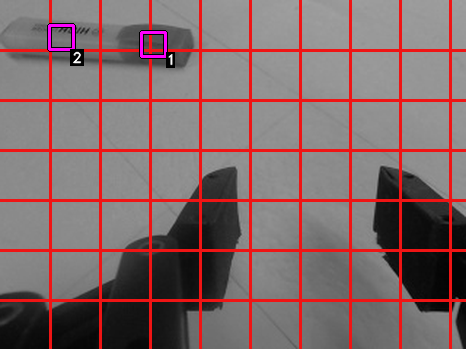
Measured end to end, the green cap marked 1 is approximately 1.7 in.
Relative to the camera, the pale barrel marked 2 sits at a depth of 7.6 in.
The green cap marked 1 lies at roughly 7.3 in from the camera.
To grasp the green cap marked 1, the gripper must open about 0.9 in.
